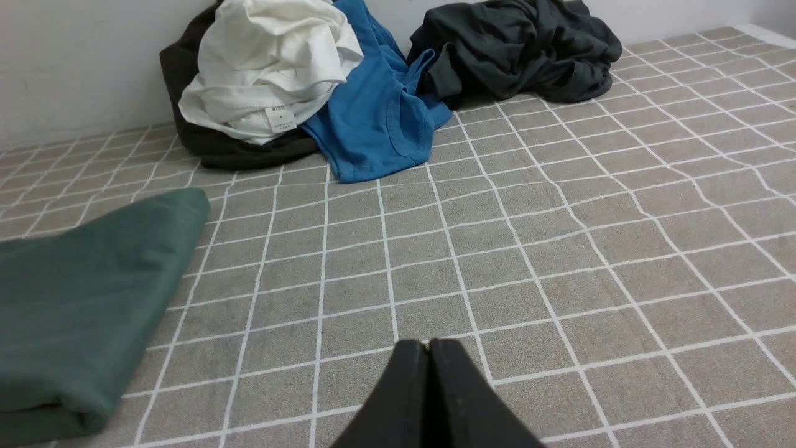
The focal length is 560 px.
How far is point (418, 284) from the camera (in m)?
0.400
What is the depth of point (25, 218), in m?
0.601
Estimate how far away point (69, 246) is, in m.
0.443
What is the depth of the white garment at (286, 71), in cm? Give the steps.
Real size ≈ 15.6 cm
Edge pixels: (202, 40), (333, 88)
Size in the image = sqrt((333 - 202)^2 + (88 - 40)^2) = 140 px
Distance from the camera = focal length * real size / size in the image = 560 * 15.6 / 140 = 62.4 cm
